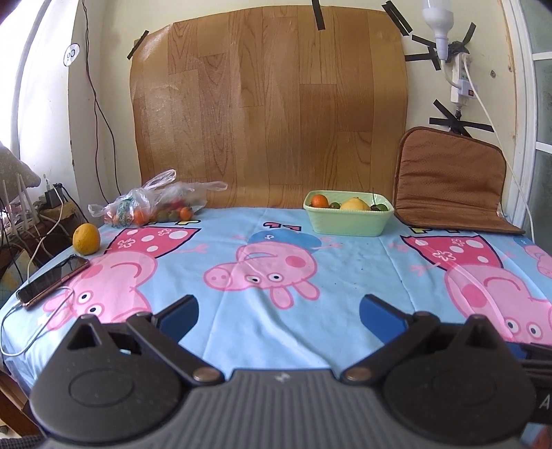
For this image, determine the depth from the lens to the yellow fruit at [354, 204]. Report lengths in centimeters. The yellow fruit at [354, 204] lies at roughly 46.3cm from the camera.
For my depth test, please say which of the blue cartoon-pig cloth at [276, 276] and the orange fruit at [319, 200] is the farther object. Between the blue cartoon-pig cloth at [276, 276] and the orange fruit at [319, 200], the object deeper in the scene is the orange fruit.
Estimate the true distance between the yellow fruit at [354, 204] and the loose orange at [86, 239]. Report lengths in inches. The direct distance between the yellow fruit at [354, 204] and the loose orange at [86, 239] works out to 20.7in.
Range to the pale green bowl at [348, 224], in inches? From where the picture was taken, the pale green bowl at [348, 224] is about 18.1in away.
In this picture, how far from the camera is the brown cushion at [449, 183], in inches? In this image, the depth of the brown cushion at [449, 183] is roughly 23.0in.
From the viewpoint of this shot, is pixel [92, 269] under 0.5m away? Yes
